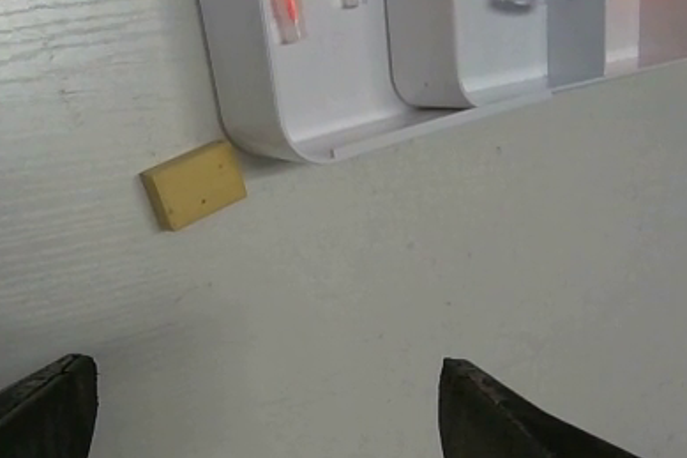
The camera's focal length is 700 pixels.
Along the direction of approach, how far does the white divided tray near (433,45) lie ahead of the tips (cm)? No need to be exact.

16 cm

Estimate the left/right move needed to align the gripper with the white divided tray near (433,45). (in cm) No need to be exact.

6 cm right

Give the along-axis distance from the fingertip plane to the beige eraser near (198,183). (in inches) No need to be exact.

4 in

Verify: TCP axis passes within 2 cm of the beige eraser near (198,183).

no

